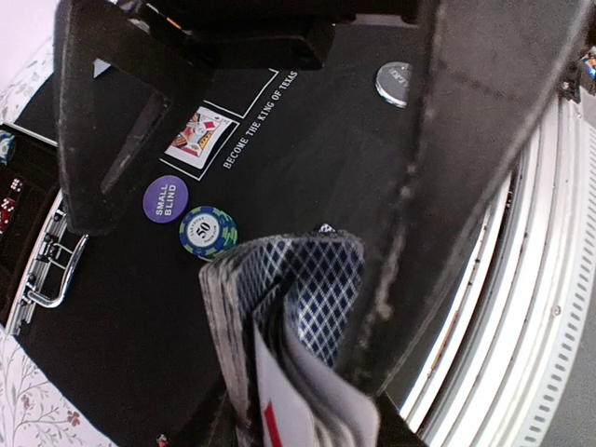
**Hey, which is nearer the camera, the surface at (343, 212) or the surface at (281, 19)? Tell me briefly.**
The nearer one is the surface at (281, 19).

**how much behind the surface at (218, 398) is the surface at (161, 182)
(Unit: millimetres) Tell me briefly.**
Approximately 210 mm.

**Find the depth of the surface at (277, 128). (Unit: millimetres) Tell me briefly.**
297 mm, roughly.

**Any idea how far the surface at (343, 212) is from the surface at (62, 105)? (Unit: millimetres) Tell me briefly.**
Roughly 229 mm.

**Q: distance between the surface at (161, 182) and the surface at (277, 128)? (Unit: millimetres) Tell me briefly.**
I'd say 122 mm.

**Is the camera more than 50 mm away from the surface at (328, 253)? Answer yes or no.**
Yes

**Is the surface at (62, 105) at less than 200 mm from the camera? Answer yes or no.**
Yes

